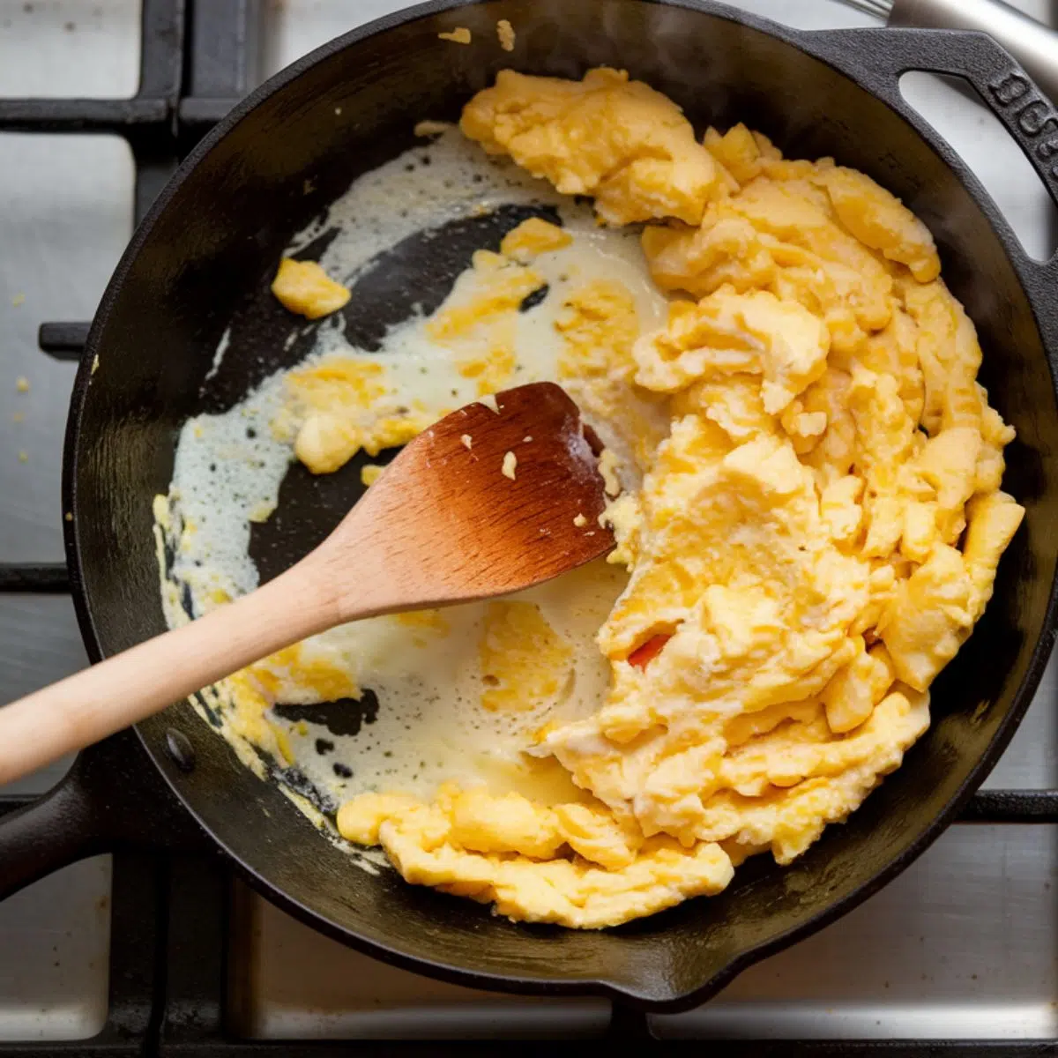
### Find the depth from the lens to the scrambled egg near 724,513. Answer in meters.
0.480m

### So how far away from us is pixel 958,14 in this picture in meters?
0.491m

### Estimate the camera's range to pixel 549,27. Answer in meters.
0.488m

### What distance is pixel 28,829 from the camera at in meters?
0.429m

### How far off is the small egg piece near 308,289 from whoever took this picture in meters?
0.513m

